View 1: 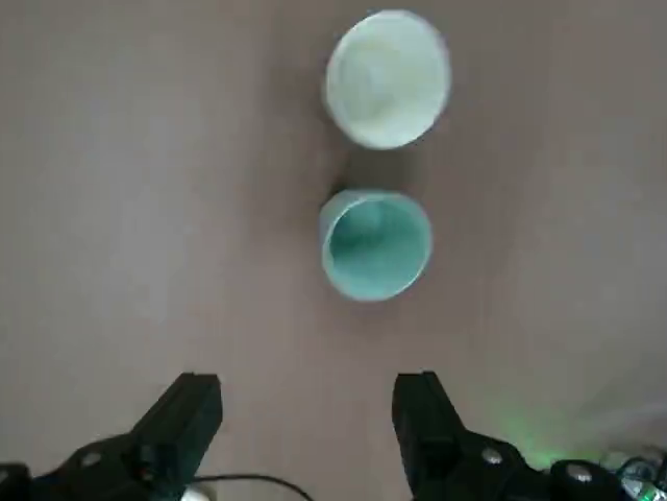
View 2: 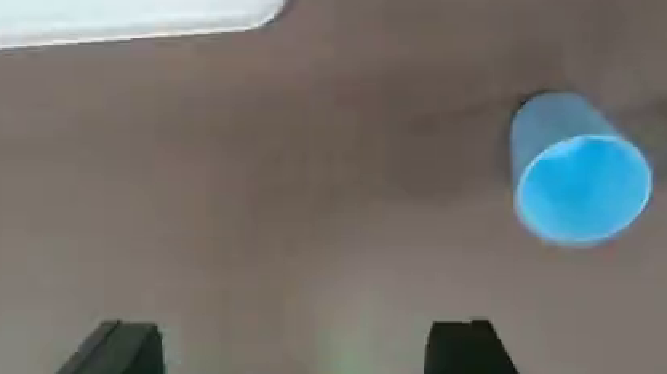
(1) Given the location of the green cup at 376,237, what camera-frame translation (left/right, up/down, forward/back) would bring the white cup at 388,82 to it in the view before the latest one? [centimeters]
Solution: left 0.5, down 12.0, forward 3.9
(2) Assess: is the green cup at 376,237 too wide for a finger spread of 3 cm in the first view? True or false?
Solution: True
